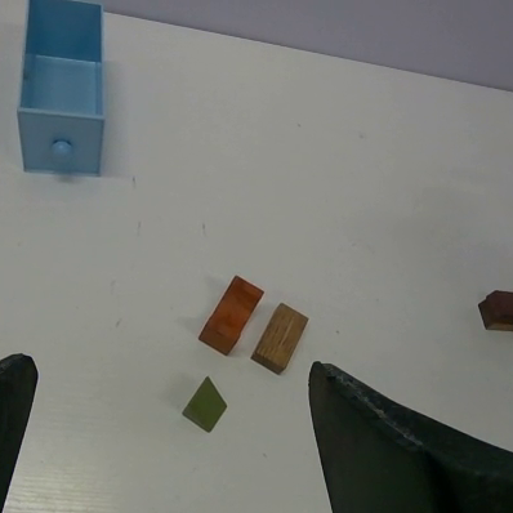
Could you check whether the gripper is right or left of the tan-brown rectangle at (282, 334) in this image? Left
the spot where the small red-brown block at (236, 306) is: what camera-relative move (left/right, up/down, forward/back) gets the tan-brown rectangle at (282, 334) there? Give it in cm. Left 4.1 cm, up 2.5 cm, forward 0.1 cm
